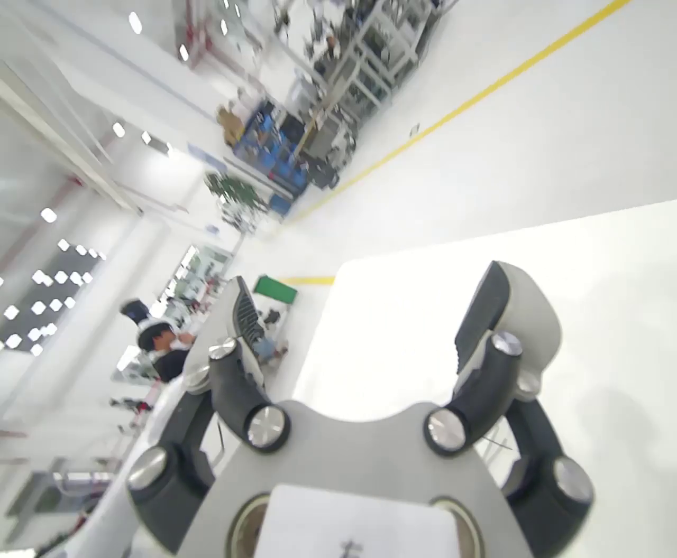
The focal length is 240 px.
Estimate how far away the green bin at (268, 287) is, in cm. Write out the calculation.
True size ≈ 49.1 cm
Edges: (256, 282), (294, 299)
Size in pixels = √((294 − 256)² + (299 − 282)²) = 42 px
Distance from the camera = focal length × true size ÷ size in pixels = 240 × 49.1 ÷ 42 = 280.6 cm
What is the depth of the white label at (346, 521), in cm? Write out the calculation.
True size ≈ 3.4 cm
Edges: (264, 521), (454, 521)
Size in pixels = 454 − 264 = 190 px
Distance from the camera = focal length × true size ÷ size in pixels = 240 × 3.4 ÷ 190 = 4.3 cm
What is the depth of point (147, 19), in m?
4.48
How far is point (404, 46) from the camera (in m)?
3.02
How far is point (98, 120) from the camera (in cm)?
494.3
